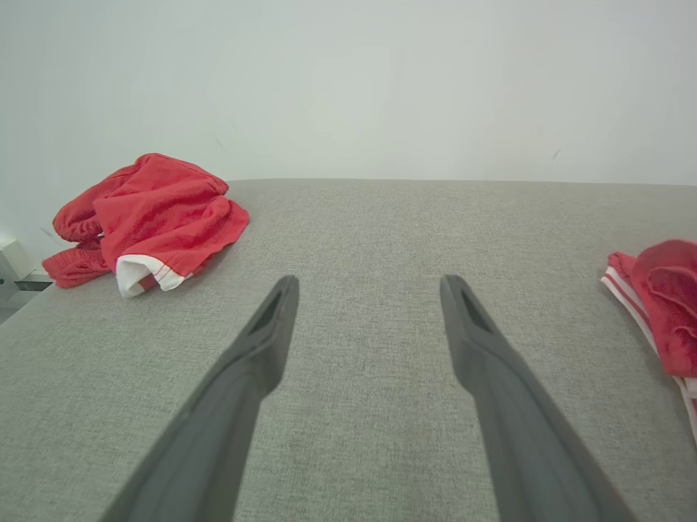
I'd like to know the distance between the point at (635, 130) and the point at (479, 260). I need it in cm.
48.9cm
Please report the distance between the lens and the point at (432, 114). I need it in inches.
Maybe 22.7in.
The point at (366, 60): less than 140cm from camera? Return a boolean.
true
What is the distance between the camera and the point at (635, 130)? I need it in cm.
It's about 54.1cm away.
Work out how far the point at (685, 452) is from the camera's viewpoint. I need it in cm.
Depth: 16.1cm.
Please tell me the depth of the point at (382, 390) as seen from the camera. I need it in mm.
Roughly 204mm from the viewpoint.
